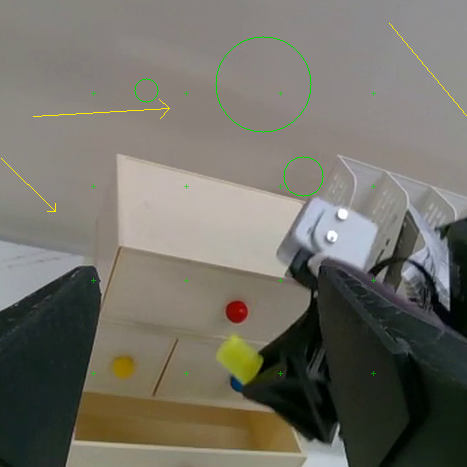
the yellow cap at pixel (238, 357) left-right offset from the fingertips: Right 1.6 centimeters.
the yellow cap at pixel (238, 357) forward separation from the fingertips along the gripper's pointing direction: 8.2 centimeters.
